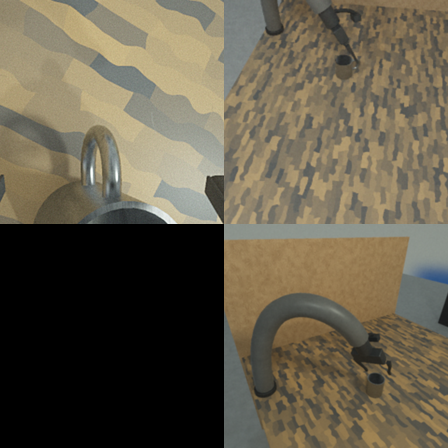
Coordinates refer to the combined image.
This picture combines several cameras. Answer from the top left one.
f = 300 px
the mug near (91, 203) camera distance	14.2 centimetres
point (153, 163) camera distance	22.8 centimetres
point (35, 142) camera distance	19.9 centimetres
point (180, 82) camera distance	24.3 centimetres
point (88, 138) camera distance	17.4 centimetres
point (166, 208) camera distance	22.8 centimetres
